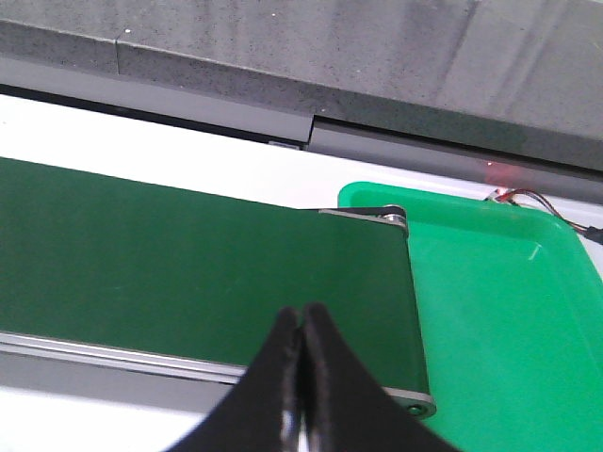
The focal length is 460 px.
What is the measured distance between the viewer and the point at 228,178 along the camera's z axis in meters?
0.508

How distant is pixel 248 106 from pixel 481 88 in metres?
0.286

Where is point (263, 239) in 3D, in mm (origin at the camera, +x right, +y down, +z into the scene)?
(-27, 19, 360)

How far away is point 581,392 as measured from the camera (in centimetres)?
38.7

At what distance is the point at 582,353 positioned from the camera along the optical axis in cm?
41.8

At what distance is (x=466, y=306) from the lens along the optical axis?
1.422 ft

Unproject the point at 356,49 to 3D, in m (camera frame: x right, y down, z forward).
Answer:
(0.073, -0.208, 0.586)

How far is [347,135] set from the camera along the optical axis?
0.558m

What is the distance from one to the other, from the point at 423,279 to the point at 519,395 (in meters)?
0.125

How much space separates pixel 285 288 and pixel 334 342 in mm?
241

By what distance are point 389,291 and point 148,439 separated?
19.3 centimetres

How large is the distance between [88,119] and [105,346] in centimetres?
34.3

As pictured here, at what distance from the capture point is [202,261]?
33.4 cm

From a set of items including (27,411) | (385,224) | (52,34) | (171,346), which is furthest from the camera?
(52,34)

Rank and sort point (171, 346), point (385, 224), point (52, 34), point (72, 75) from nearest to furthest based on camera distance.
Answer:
point (171, 346) → point (385, 224) → point (52, 34) → point (72, 75)

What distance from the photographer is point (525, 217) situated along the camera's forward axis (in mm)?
506

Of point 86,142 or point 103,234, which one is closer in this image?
point 103,234

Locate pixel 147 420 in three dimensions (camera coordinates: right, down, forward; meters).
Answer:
(-0.102, 0.139, 0.316)

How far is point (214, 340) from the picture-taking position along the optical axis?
29.2 centimetres

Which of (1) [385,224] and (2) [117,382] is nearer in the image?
(2) [117,382]

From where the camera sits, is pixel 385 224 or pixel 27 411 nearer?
pixel 27 411

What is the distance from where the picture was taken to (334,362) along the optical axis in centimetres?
8.4

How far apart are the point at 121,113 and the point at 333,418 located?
1.831ft
